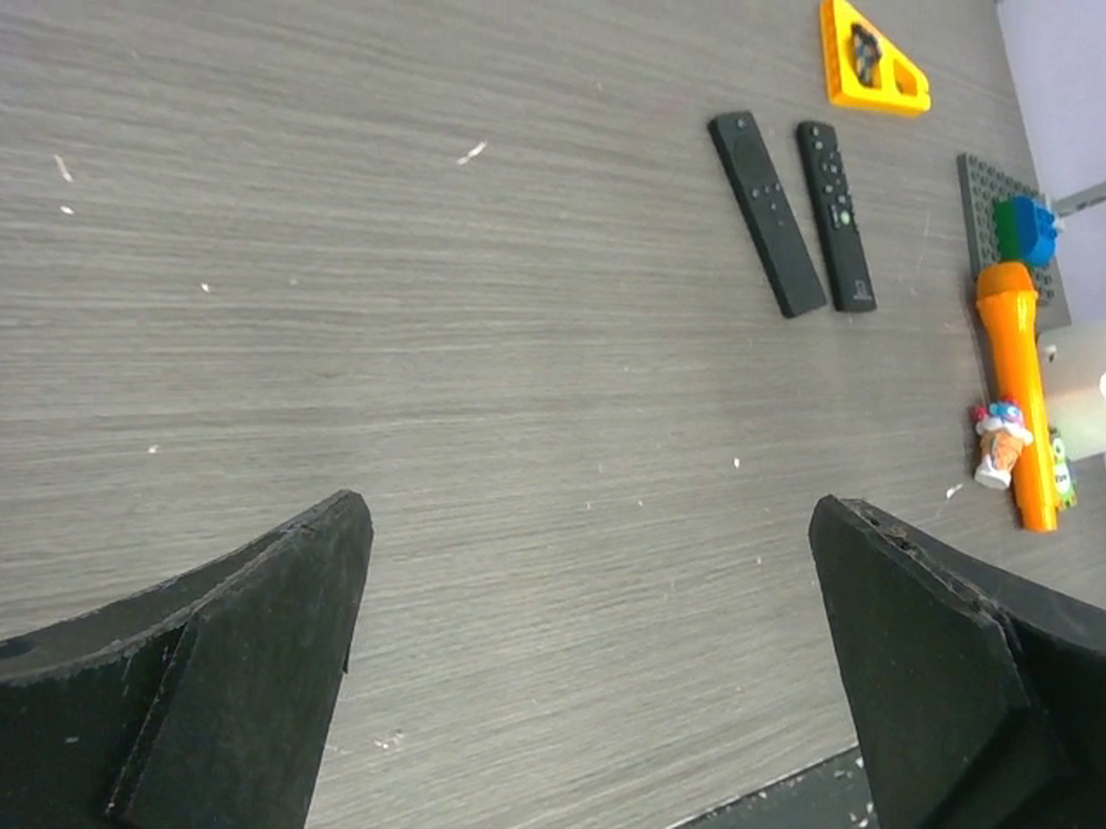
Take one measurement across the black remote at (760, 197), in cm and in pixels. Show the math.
Actual size ≈ 14.9 cm
Edges: (727, 114), (806, 311)
Apparent size = √((806 − 727)² + (311 − 114)²) = 212 px
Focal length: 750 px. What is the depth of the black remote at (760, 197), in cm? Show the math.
Depth = focal length × actual size ÷ apparent size = 750 × 14.9 ÷ 212 = 52.7 cm
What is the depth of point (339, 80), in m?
0.373
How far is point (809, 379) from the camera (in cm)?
52.7
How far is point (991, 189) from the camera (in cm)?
72.5
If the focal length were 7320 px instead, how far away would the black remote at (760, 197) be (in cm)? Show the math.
Depth = focal length × actual size ÷ apparent size = 7320 × 14.9 ÷ 212 = 514.5 cm
